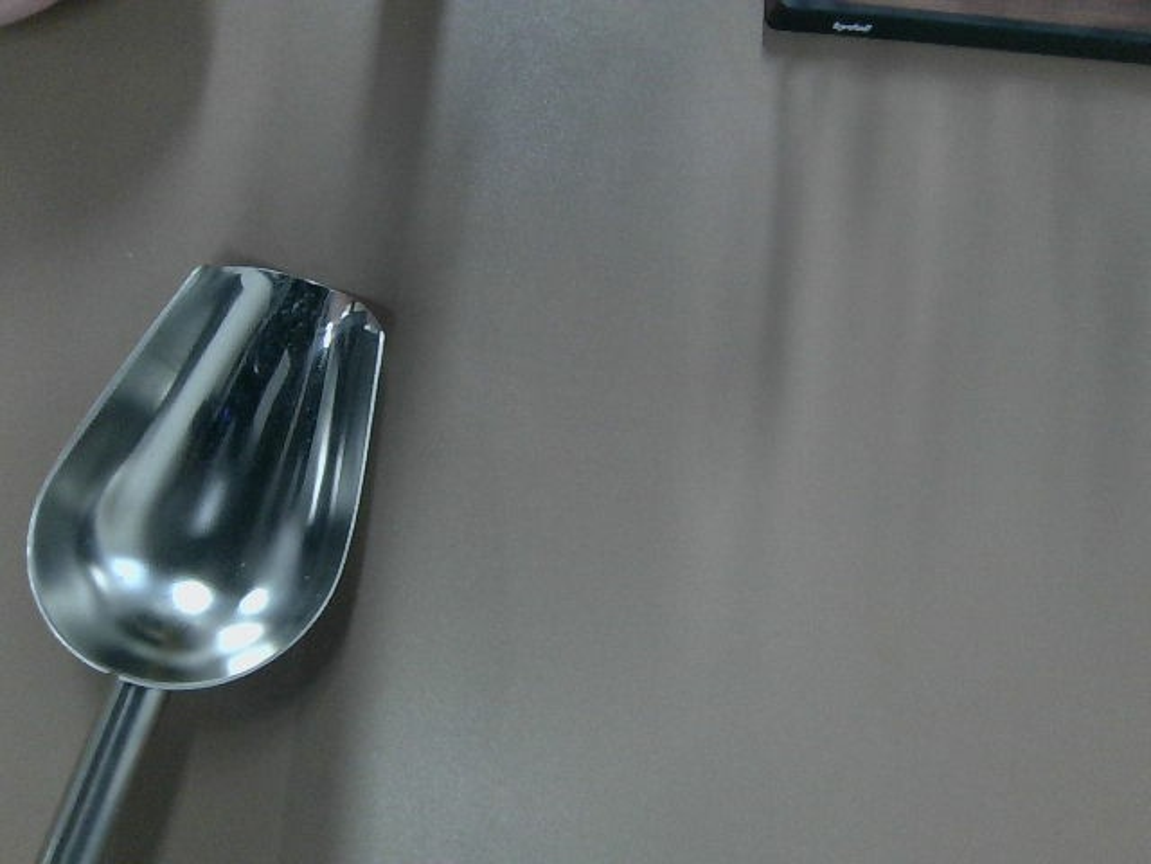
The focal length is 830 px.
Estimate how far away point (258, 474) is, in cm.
29.0
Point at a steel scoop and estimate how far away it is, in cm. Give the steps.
Pixel: (205, 488)
Endpoints: (47, 480), (295, 645)
Size in the image = sqrt((295 - 47)**2 + (645 - 480)**2) = 298 px
True size ~ 9.6 cm
Distance from the camera = focal length * true size / size in the image = 830 * 9.6 / 298 = 26.7 cm
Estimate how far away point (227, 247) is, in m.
0.313
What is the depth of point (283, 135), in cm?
31.6
